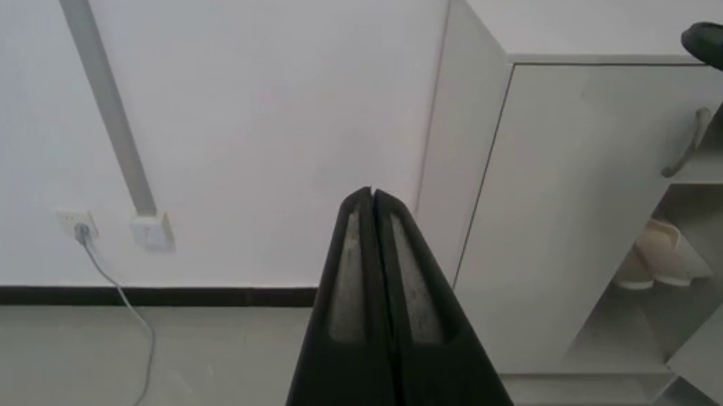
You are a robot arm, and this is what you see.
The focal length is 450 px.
The point at [322, 46] — depth in cm? Tell me briefly. 66.8 cm, roughly.
Depth of the point at [343, 86] from the viewer in cm? Tell me briefly. Depth: 70.7 cm.
Check if the point at [123, 343] is closer to camera than the point at [716, 294]. (yes/no) no
Tell me the distance from the viewpoint to the point at [216, 399]. (Unit: cm) Tell me briefly. 86.2 cm, roughly.
Kindly provide the distance between the point at [603, 149] and the point at [322, 46]. (Unit: cm) Tell me briefly. Straight line: 39.6 cm.
The point at [603, 149] is how far from the camera in cm? Answer in a sentence. That's 49.7 cm.
